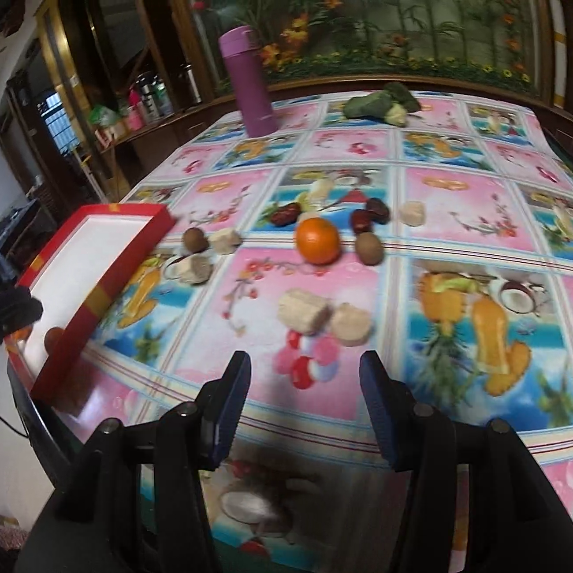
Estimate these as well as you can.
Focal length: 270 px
| the small beige fruit chunk at 303,311 width | 1.2 inches. |
| the purple flask at 249,82 vs the brown round fruit at 369,247 closest | The brown round fruit. |
